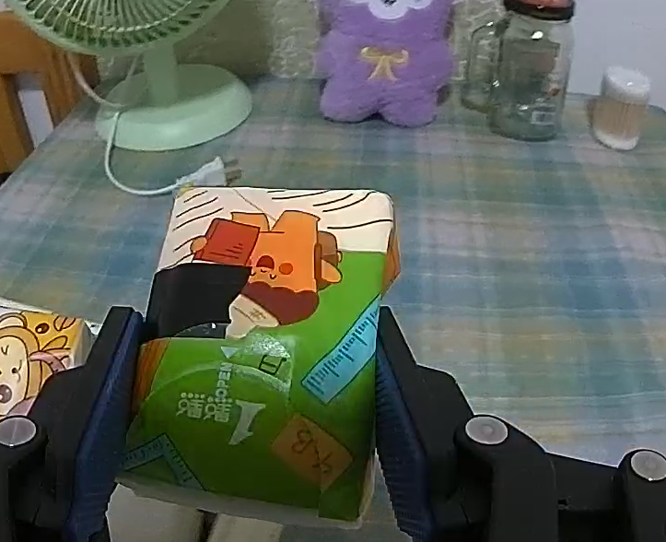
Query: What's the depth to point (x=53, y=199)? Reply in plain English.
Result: It's 464 millimeters away.
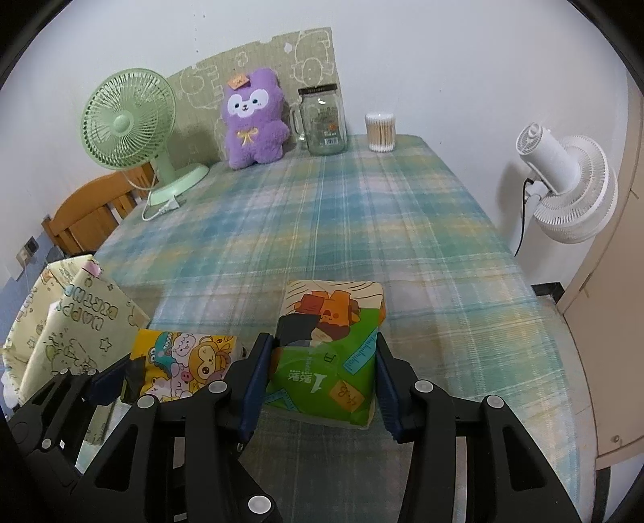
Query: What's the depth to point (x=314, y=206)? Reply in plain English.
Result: It's 304 millimeters away.
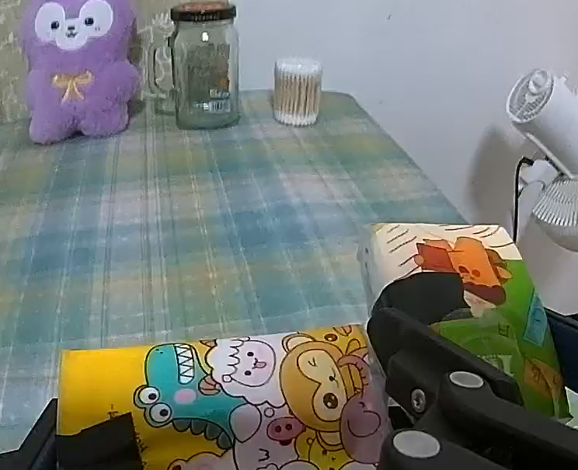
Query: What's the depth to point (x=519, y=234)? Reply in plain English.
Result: It's 699 millimeters away.
